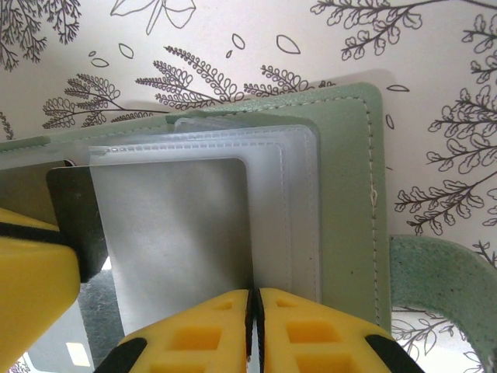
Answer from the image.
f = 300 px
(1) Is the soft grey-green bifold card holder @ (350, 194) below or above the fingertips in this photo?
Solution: Above
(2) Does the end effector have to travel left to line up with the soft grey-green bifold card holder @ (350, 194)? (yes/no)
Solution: No
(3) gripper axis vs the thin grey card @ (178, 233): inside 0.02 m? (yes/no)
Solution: No
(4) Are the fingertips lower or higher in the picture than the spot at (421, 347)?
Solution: Higher
